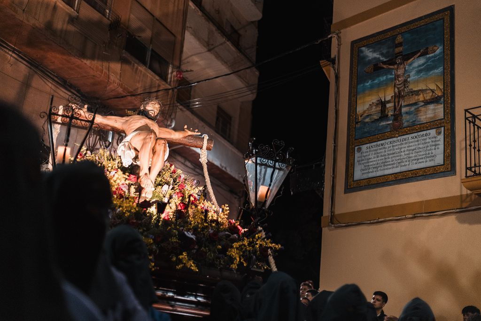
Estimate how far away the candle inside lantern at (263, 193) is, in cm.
655.9
